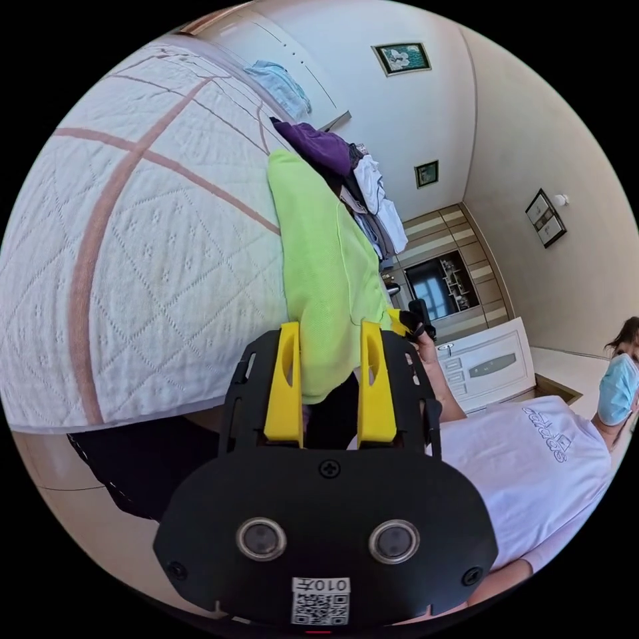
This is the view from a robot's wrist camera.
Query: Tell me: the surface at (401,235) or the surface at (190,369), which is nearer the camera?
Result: The surface at (190,369).
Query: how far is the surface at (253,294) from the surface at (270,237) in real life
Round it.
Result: 0.07 meters.
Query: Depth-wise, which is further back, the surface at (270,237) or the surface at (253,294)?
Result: The surface at (270,237).
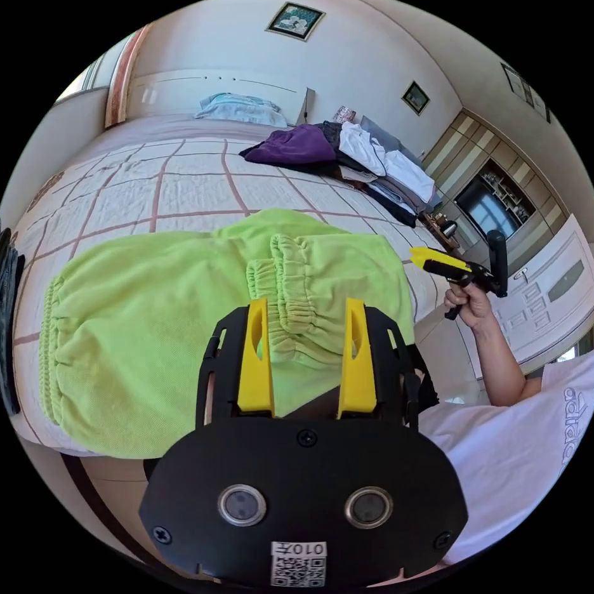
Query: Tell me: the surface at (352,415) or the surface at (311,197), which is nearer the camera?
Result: The surface at (352,415).
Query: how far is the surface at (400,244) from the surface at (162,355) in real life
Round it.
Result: 0.72 meters.
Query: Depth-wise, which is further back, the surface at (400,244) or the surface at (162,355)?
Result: The surface at (400,244).
